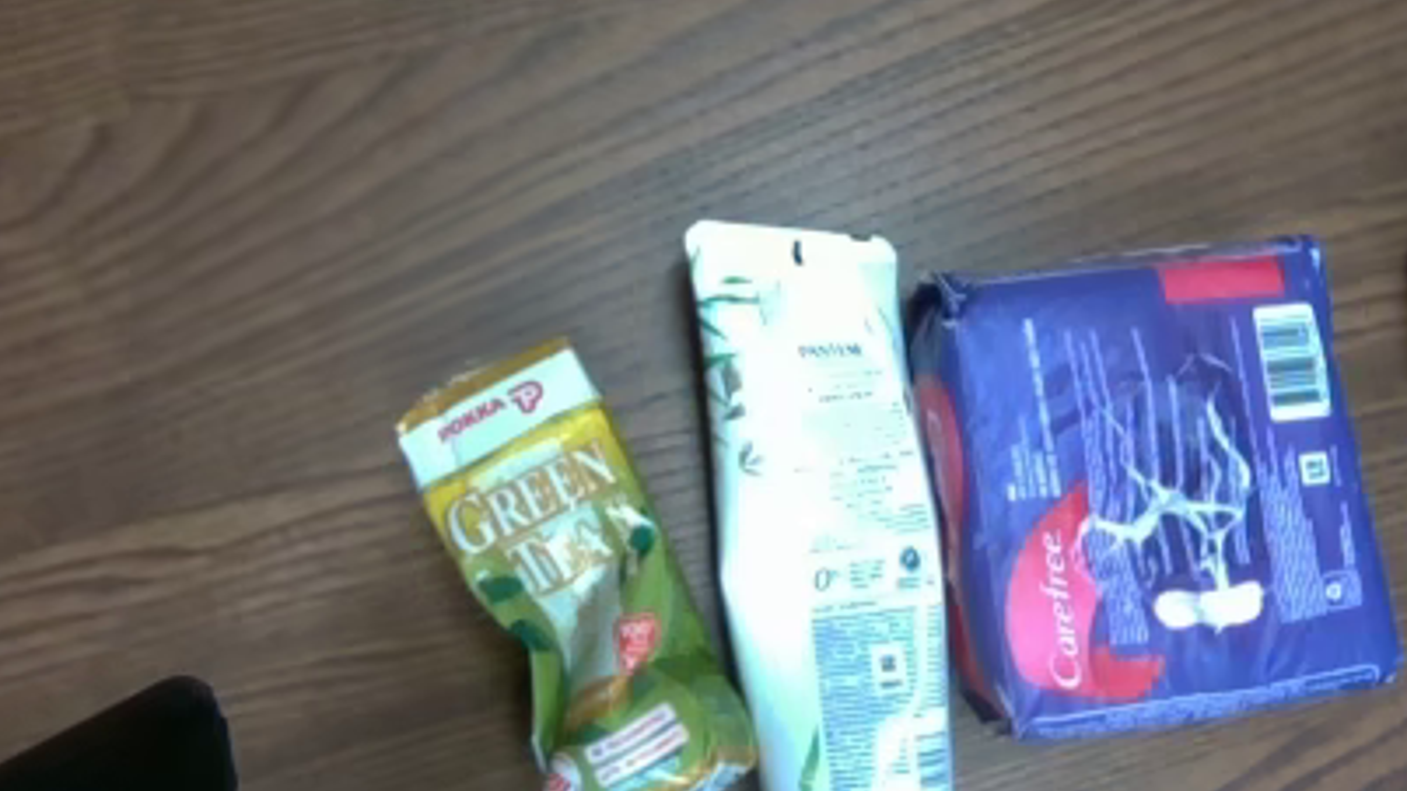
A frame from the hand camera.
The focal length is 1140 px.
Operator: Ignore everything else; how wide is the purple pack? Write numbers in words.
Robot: Twelve centimetres.
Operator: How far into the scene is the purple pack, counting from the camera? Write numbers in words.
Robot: Thirty-one centimetres.
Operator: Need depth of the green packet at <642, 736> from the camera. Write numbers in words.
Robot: Twenty-eight centimetres.
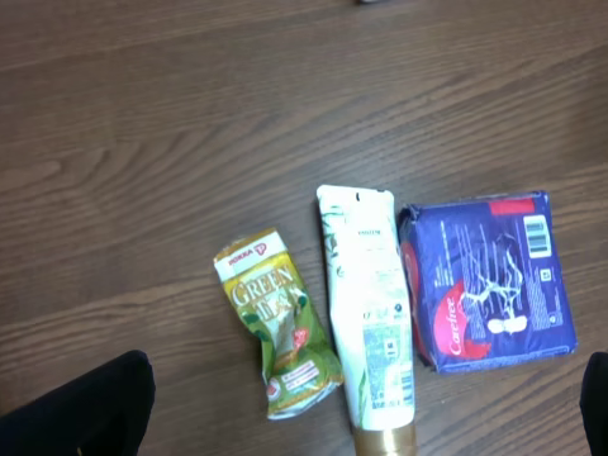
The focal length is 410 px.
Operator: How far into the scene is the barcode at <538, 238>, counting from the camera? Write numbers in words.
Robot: Thirty-two centimetres.
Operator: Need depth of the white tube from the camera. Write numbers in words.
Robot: Thirty-two centimetres.
